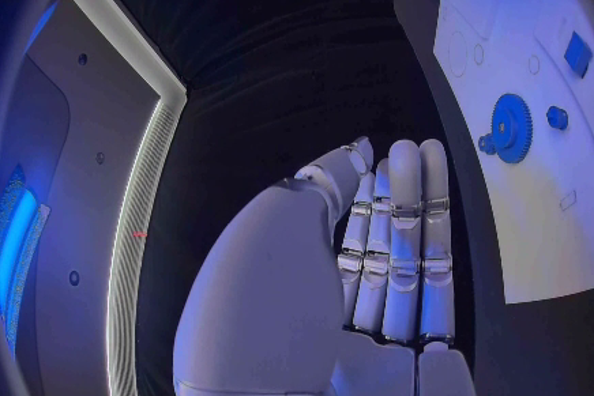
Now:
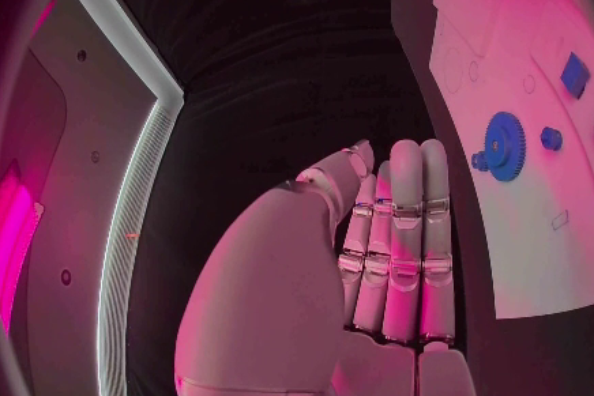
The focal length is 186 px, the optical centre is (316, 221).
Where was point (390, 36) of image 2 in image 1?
[392, 23]
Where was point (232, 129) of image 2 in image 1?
[236, 124]
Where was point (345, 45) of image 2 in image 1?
[347, 34]
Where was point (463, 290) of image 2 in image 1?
[472, 277]
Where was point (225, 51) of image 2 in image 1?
[226, 46]
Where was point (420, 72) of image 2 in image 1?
[424, 58]
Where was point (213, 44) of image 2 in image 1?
[214, 39]
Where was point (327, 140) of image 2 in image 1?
[332, 130]
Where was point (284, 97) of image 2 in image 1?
[287, 88]
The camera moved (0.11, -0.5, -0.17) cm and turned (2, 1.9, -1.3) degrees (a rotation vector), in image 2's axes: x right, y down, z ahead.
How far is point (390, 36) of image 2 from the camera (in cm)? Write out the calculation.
Match in image 1: (392, 23)
Lens distortion: too large to triangulate
Depth by eye ≈ 80.0 cm
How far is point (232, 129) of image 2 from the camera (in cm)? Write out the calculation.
Match in image 1: (236, 124)
Lens distortion: too large to triangulate
Depth by eye ≈ 98.2 cm
